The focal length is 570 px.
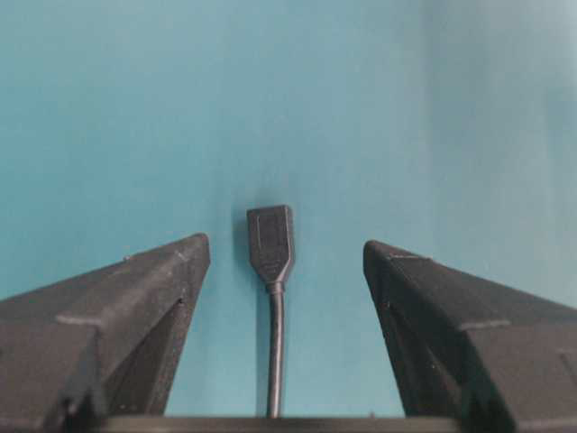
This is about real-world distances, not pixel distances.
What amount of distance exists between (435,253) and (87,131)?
0.166 meters

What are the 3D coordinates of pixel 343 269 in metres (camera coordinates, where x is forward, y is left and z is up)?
(0.251, -0.028, -0.025)

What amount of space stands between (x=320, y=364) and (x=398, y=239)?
64 mm

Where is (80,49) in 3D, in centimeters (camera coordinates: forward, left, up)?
(26.9, 9.3, 7.7)

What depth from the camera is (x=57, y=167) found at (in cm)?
25.8

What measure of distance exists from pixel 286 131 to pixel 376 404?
12.6 centimetres

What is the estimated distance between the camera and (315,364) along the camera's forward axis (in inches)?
9.58

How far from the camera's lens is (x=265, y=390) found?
0.792ft

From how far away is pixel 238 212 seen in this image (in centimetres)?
25.5

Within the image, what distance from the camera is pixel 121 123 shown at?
0.861ft

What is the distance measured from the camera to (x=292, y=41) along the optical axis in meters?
0.272

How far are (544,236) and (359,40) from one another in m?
0.125

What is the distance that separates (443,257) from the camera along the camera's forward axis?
0.254m

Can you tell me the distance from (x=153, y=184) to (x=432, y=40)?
0.486ft

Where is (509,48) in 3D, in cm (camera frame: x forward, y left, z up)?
(27.4, -11.1, 7.9)

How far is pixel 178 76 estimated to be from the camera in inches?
10.53

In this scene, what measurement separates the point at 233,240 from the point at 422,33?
13.4 centimetres

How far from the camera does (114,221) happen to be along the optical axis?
253 millimetres
